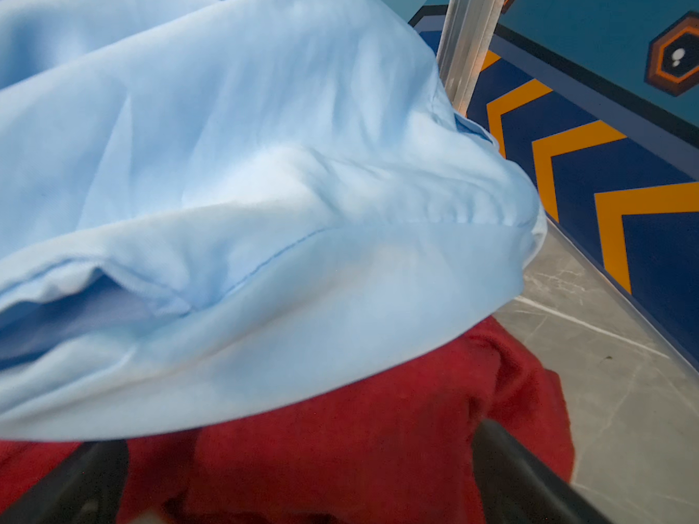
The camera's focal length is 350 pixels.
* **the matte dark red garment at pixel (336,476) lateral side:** right
